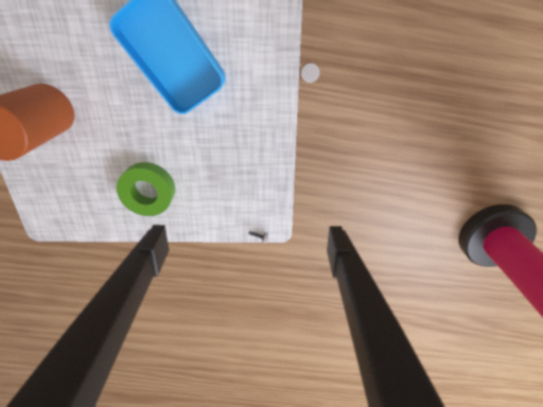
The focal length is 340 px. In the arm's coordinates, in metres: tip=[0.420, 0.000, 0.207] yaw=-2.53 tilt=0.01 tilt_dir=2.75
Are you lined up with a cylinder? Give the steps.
Cylinder: at (32, 119)
Spot straight below the gripper: (260, 106)
Offset right in the image: about -0.206 m
Offset up in the image: about 0.003 m
Image right, in the arm's axes = (cos(yaw), sin(yaw)) = (cos(-2.53), sin(-2.53)) = (-0.819, -0.574)
Image up, in the arm's axes = (-sin(yaw), cos(yaw)) = (0.574, -0.819)
Move = offset right * image right + offset up * image up = -0.206 * (-0.819, -0.574) + 0.003 * (0.574, -0.819) = (0.170, 0.116) m
Target = tip + move = (0.420, 0.000) + (0.170, 0.116) = (0.590, 0.116) m
Length of the move = sqrt(0.170^2 + 0.116^2) = 0.206 m
Lined up (within 0.02 m)? 0.206 >= 0.02, so no
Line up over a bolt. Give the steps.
Bolt: at (263, 237)
Spot straight below the gripper: (260, 106)
Offset right in the image: about 0.003 m
Offset up in the image: about -0.170 m
Image right, in the arm's axes = (cos(yaw), sin(yaw)) = (cos(-2.53), sin(-2.53)) = (-0.819, -0.574)
Image up, in the arm's axes = (-sin(yaw), cos(yaw)) = (0.574, -0.819)
Move = offset right * image right + offset up * image up = 0.003 * (-0.819, -0.574) + (-0.170) * (0.574, -0.819) = (-0.100, 0.138) m
Target = tip + move = (0.420, 0.000) + (-0.100, 0.138) = (0.320, 0.138) m
Length of the move = sqrt((-0.100)^2 + 0.138^2) = 0.170 m
Lined up already (within 0.02 m)? 0.170 >= 0.02, so no
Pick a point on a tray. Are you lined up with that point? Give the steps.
Tray: at (168, 52)
Spot straight below the gripper: (260, 106)
Offset right in the image: about -0.093 m
Offset up in the image: about 0.053 m
Image right, in the arm's axes = (cos(yaw), sin(yaw)) = (cos(-2.53), sin(-2.53)) = (-0.819, -0.574)
Image up, in the arm's axes = (-sin(yaw), cos(yaw)) = (0.574, -0.819)
Move = offset right * image right + offset up * image up = -0.093 * (-0.819, -0.574) + 0.053 * (0.574, -0.819) = (0.107, 0.010) m
Target = tip + move = (0.420, 0.000) + (0.107, 0.010) = (0.527, 0.010) m
Length of the move = sqrt(0.107^2 + 0.010^2) = 0.107 m
Lined up (within 0.02 m)? 0.107 >= 0.02, so no
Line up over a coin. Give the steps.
Coin: at (310, 72)
Spot straight below the gripper: (260, 106)
Offset right in the image: about 0.052 m
Offset up in the image: about 0.036 m
Image right, in the arm's axes = (cos(yaw), sin(yaw)) = (cos(-2.53), sin(-2.53)) = (-0.819, -0.574)
Image up, in the arm's axes = (-sin(yaw), cos(yaw)) = (0.574, -0.819)
Move = offset right * image right + offset up * image up = 0.052 * (-0.819, -0.574) + 0.036 * (0.574, -0.819) = (-0.022, -0.059) m
Target = tip + move = (0.420, 0.000) + (-0.022, -0.059) = (0.398, -0.059) m
Length of the move = sqrt((-0.022)^2 + (-0.059)^2) = 0.063 m
Lined up already (within 0.02 m)? 0.063 >= 0.02, so no
